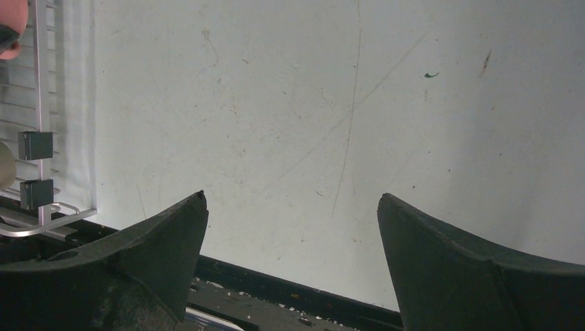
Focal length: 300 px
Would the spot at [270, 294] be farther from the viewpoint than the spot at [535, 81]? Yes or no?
Yes

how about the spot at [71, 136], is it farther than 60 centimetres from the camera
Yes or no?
No

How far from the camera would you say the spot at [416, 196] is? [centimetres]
Around 30.0 centimetres

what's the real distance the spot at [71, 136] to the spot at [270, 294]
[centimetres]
Around 34.3 centimetres

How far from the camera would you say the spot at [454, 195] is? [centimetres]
Around 29.0 centimetres

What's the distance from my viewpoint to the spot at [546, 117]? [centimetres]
Around 25.9 centimetres

